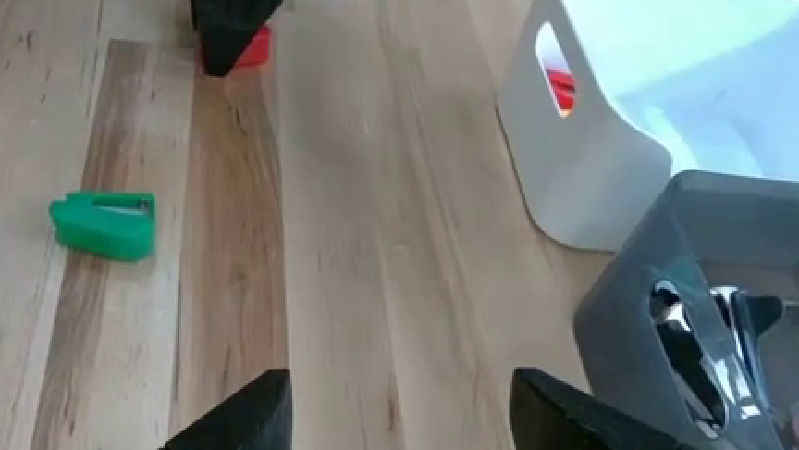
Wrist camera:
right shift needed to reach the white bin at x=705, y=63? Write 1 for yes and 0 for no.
1

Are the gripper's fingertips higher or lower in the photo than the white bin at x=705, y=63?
The gripper's fingertips are lower in the photo.

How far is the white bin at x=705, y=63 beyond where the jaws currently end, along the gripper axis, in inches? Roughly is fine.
Around 12 in forward.

